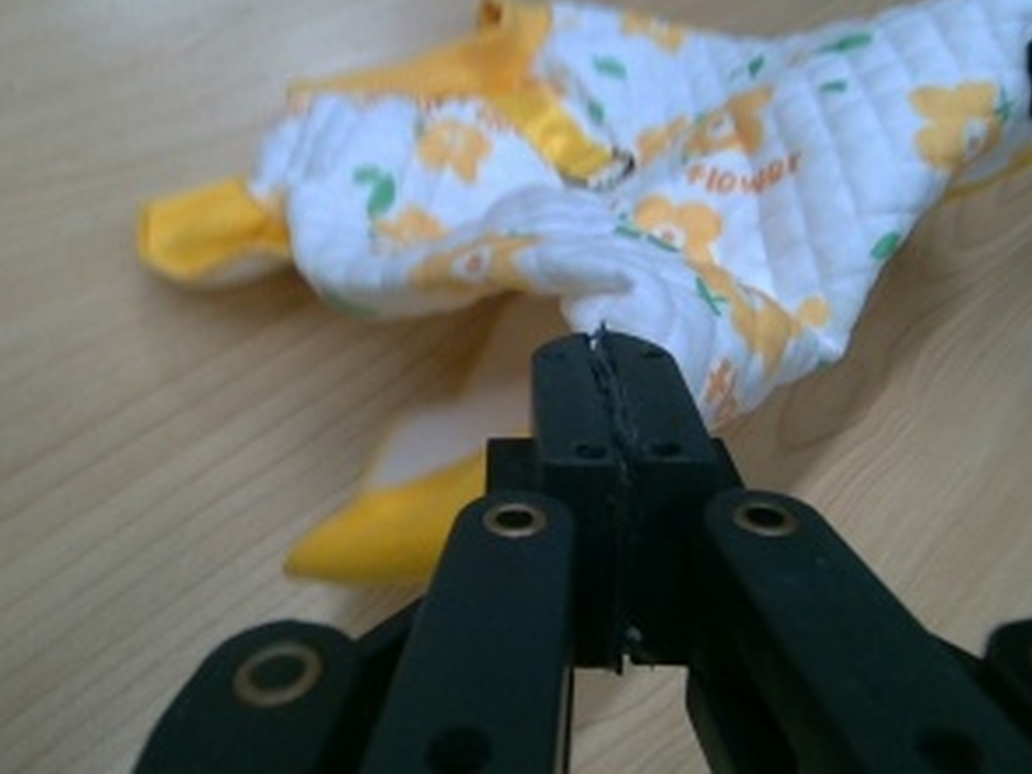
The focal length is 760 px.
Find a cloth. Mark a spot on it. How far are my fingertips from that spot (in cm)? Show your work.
Where the fingertips would meet: pixel (583, 404), depth ≈ 11.4 cm
Cloth: pixel (432, 187), depth ≈ 21.9 cm
Forward = object depth - fingertip depth = 21.9 - 11.4 = 10.5 cm
Right of the fingertips ≈ -3.5 cm
Down from the fingertips ≈ -5.6 cm
Total distance = sqrt(forward^2 + right^2 + down^2) = sqrt(10.5^2 + (-3.5)^2 + (-5.6)^2) = 12.4 cm
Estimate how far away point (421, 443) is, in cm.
18.5
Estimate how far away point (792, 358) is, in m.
0.15
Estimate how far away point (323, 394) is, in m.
0.21
